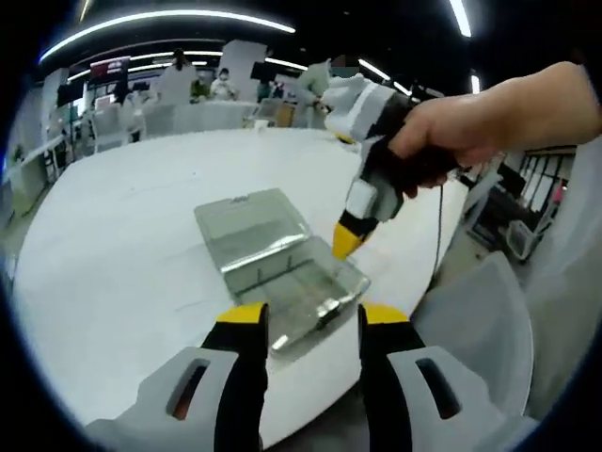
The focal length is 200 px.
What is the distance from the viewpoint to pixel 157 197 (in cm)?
38.5

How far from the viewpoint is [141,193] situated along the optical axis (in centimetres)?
38.0

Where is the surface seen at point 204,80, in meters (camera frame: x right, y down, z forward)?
(-2.370, -3.131, 3.258)

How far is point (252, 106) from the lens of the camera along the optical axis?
8.632ft

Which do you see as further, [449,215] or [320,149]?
[320,149]

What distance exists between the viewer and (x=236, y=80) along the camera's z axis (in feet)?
11.991

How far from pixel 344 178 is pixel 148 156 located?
776 millimetres

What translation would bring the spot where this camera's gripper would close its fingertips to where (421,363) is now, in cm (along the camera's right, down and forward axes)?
(4.5, 0.3, -7.3)

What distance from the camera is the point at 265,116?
262.9 cm

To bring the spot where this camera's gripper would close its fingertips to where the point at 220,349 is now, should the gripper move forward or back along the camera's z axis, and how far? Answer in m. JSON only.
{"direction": "back", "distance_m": 0.064}

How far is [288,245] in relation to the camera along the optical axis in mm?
307

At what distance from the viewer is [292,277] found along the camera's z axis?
29.8 cm

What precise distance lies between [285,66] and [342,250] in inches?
202.76

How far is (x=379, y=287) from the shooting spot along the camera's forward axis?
0.314m

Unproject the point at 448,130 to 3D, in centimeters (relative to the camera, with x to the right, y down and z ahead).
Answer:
(11.4, -7.3, 12.3)

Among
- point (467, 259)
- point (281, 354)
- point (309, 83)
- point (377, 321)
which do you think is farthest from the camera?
point (467, 259)

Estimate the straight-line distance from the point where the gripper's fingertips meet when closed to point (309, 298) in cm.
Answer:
16.2

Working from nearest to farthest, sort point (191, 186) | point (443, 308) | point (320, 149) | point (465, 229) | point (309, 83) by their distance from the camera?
point (443, 308) < point (191, 186) < point (320, 149) < point (309, 83) < point (465, 229)

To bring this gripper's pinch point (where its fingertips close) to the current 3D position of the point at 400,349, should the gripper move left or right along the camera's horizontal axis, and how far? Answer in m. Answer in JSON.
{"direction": "right", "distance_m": 0.039}

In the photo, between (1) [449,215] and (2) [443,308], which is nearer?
(2) [443,308]

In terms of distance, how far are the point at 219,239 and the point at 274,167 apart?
0.430 m

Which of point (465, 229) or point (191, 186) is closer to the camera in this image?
point (191, 186)

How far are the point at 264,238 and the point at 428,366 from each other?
0.276 m

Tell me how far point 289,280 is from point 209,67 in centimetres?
514.0

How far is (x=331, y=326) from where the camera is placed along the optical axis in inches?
9.52

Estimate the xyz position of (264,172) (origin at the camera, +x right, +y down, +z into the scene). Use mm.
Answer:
(-137, -143, 597)

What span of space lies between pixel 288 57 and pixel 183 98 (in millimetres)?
3440
